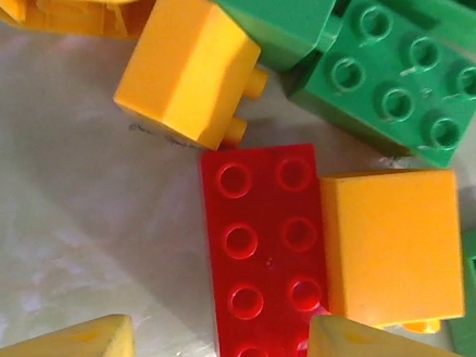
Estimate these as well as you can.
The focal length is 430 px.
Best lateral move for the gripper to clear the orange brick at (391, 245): left.
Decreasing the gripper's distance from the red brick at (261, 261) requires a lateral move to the right.
